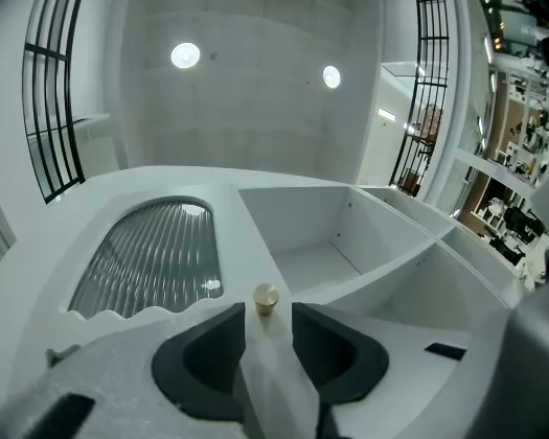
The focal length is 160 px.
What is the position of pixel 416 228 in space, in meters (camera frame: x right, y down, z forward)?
(0.352, 0.018, 0.316)

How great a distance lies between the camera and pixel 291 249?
56.1 cm

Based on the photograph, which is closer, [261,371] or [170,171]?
[261,371]

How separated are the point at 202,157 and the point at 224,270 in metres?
4.044

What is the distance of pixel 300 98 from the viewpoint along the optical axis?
3.289 metres

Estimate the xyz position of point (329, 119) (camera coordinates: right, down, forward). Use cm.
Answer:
(148.6, -268.6, 376.0)

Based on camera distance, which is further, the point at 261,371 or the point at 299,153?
the point at 299,153

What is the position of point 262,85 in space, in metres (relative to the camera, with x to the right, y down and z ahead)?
(-0.236, -3.004, 2.939)

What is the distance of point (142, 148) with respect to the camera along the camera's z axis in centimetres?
261.2

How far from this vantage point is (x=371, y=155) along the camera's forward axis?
4.151 metres

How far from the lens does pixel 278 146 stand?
152.56 inches

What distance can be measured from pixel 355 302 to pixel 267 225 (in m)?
0.321

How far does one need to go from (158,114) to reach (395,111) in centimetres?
625.5

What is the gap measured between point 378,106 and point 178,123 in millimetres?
5017

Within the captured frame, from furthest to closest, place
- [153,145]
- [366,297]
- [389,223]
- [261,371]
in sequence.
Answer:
[153,145], [389,223], [366,297], [261,371]

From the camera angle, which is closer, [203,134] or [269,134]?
[203,134]

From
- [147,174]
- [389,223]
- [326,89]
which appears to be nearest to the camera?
[389,223]

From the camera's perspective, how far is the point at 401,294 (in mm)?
350

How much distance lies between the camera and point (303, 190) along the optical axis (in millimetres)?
454

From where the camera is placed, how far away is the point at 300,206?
1.571ft

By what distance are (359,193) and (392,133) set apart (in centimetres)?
548.1

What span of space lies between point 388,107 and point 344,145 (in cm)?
186.5

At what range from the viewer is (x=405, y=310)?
33.2 centimetres
